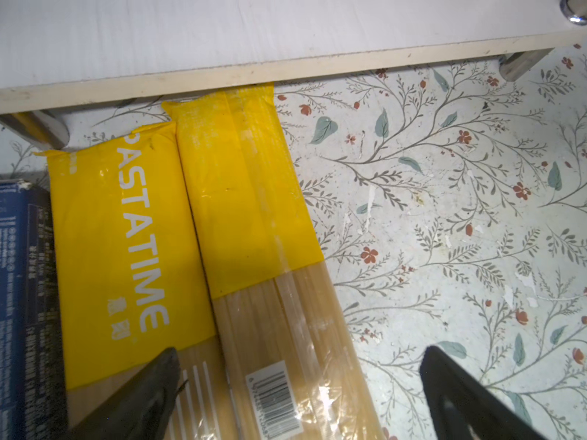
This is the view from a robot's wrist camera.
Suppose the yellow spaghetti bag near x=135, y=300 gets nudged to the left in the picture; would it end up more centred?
No.
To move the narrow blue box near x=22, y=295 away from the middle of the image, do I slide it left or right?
Left.
